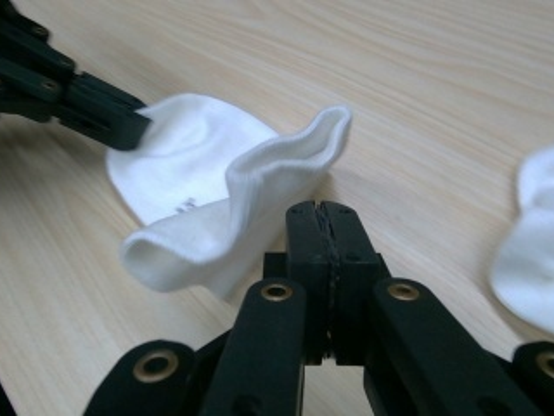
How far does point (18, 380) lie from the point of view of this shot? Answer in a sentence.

Seen from the camera, point (18, 380) lies at a depth of 15.6 cm.

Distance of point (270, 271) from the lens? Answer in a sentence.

The depth at point (270, 271) is 8.3 cm.

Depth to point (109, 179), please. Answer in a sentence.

Looking through the camera, point (109, 179) is about 20.5 cm away.

